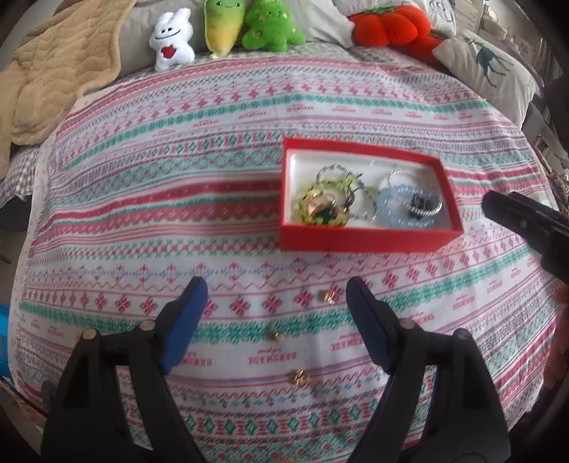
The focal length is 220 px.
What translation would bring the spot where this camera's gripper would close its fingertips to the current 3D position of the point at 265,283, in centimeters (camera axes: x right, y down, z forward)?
(-1.0, 1.8, 6.3)

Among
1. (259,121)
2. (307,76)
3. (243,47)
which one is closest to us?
(259,121)

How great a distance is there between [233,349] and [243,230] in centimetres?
11.5

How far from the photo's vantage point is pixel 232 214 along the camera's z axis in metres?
0.225

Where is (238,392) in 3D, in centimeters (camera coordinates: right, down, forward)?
(-3.1, 13.8, 14.0)

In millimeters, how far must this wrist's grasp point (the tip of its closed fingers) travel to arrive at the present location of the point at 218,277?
80

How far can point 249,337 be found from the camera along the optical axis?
0.554 feet

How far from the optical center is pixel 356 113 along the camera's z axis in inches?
11.87

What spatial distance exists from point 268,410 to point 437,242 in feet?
0.721

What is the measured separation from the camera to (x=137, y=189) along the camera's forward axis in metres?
0.236

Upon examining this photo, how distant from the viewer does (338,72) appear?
12.77 inches

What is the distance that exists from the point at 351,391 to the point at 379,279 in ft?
0.361

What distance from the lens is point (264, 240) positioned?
0.215 metres

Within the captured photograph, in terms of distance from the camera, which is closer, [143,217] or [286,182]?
[286,182]

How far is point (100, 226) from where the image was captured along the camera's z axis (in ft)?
0.695

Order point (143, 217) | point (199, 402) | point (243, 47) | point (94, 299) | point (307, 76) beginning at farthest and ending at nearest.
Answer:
point (243, 47) > point (307, 76) > point (143, 217) > point (94, 299) > point (199, 402)

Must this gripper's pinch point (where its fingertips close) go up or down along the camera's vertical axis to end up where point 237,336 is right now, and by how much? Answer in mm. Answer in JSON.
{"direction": "down", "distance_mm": 61}

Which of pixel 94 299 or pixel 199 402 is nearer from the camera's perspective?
pixel 199 402

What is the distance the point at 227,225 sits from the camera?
22.0 centimetres

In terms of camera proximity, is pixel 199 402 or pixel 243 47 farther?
pixel 243 47

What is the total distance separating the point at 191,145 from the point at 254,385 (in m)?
0.277

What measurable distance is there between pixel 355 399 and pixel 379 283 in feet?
0.369

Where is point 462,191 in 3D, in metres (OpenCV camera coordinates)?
(0.274, -0.049, 0.230)

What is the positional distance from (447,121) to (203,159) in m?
0.444

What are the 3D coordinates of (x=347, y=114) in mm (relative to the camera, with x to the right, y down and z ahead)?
(112, -173, 299)

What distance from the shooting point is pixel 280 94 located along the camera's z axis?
0.304 metres

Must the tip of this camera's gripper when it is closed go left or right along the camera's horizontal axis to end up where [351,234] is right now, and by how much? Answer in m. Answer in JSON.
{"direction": "right", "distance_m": 0.059}
